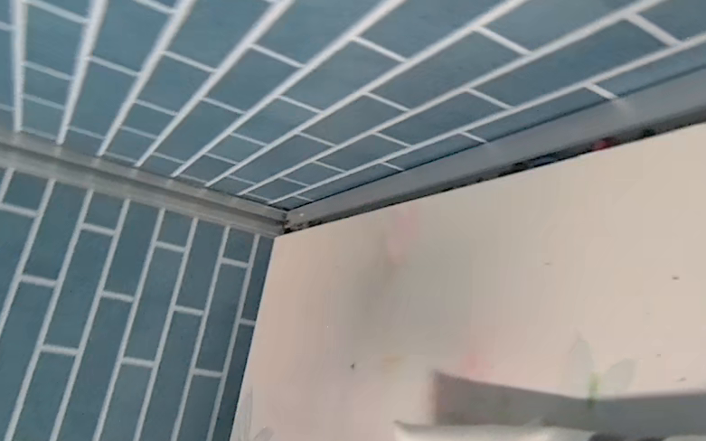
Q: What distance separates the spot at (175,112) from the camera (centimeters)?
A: Approximately 54.9cm
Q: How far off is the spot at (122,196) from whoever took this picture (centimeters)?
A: Approximately 76.8cm
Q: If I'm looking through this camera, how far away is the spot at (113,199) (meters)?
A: Approximately 0.763m
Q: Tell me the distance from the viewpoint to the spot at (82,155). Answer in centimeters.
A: Approximately 73.4cm
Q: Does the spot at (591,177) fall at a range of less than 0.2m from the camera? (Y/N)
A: N
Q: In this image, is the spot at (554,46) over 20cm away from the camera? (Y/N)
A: Y
